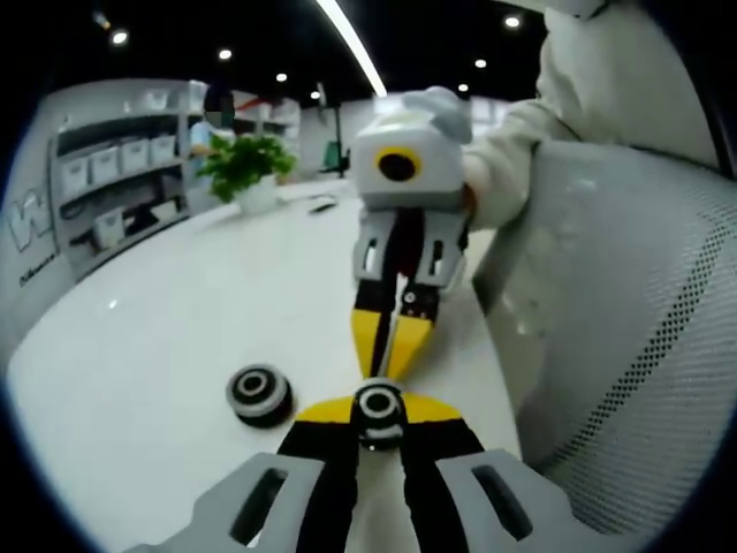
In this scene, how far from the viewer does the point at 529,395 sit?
153mm

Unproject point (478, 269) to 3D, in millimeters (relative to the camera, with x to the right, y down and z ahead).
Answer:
(131, -18, 286)

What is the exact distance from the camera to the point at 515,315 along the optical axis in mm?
215

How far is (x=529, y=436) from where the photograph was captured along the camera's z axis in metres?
0.130

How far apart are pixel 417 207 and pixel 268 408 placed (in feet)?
0.539

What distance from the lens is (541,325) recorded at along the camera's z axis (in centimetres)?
17.2

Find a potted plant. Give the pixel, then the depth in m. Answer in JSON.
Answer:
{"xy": [240, 161], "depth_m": 0.618}

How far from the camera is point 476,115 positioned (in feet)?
11.826

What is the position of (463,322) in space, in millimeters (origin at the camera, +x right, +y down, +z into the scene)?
(81, 35, 209)

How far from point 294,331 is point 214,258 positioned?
1.021 feet

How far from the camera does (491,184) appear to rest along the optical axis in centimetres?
20.6

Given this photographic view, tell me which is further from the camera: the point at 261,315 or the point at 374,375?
the point at 261,315

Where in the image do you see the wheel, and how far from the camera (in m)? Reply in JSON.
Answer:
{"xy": [379, 406], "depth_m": 0.123}

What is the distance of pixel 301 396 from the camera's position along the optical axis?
14.5cm

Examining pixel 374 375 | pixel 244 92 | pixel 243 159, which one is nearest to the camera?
pixel 374 375

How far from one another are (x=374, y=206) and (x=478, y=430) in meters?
0.169

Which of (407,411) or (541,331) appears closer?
(407,411)

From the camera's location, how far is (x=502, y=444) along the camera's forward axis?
104mm

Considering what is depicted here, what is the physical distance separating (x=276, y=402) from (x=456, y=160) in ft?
0.598
